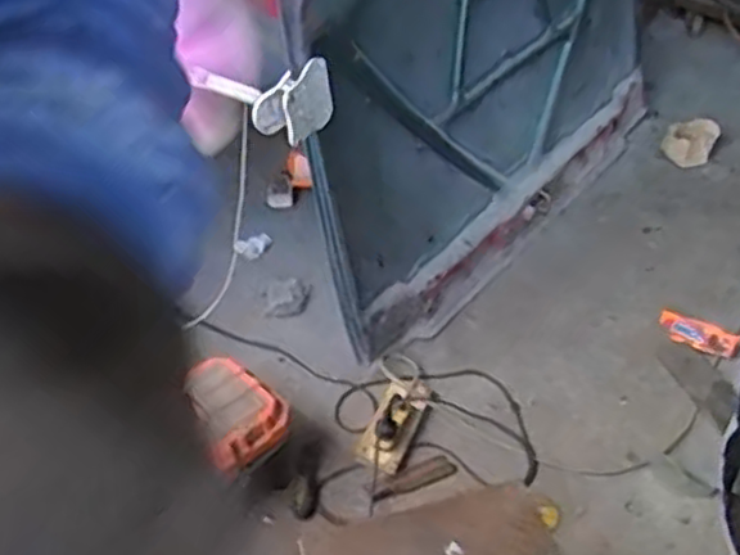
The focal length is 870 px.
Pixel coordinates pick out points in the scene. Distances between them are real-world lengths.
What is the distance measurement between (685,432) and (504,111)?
2.435 feet

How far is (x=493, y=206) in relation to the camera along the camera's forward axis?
196.6cm

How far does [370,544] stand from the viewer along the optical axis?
3.873 feet

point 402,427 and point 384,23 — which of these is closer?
point 384,23

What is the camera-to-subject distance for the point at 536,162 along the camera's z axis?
2.07 metres

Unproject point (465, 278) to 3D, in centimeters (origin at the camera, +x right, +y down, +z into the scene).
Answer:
(20.8, 0.0, 192.0)

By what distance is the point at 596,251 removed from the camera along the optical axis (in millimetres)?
2233

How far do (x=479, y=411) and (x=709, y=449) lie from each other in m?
0.41

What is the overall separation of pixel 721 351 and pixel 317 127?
0.97m

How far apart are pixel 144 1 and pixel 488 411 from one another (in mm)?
1489

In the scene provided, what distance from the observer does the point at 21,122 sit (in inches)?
8.00

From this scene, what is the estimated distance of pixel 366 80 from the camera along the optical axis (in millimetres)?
1427

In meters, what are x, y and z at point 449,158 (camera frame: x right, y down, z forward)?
(0.159, -0.243, 1.764)

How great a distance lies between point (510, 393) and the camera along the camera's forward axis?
1728 mm

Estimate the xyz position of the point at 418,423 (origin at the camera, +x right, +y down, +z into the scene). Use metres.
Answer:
(0.089, 0.272, 1.648)

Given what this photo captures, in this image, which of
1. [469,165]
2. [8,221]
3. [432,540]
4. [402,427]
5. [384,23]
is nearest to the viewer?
[8,221]

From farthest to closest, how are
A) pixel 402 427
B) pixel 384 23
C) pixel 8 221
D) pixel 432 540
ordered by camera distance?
pixel 402 427
pixel 384 23
pixel 432 540
pixel 8 221

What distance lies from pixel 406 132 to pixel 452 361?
0.48m

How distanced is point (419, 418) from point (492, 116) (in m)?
0.66

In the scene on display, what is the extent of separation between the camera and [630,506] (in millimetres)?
1534

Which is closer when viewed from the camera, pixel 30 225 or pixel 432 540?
pixel 30 225

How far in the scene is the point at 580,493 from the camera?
1.57 m

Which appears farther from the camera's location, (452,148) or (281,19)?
(452,148)
